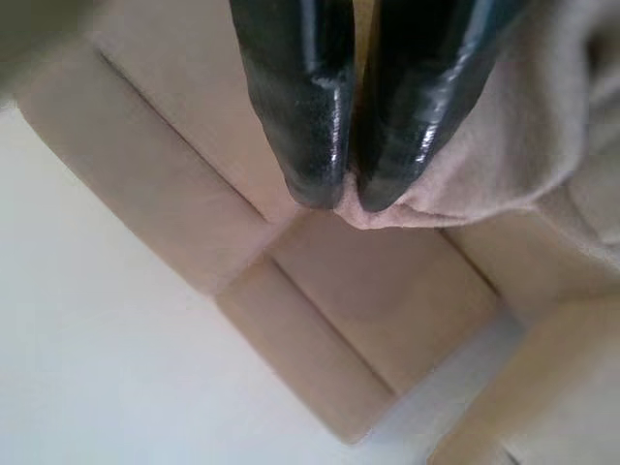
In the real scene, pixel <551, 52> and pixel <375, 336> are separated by 96 centimetres, point to point.
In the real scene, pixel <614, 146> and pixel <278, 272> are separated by 94 centimetres, point to point.
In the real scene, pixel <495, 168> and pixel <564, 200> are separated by 2 centimetres, point to point.
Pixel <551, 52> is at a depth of 8 centimetres.
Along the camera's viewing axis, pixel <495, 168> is 10 centimetres out.
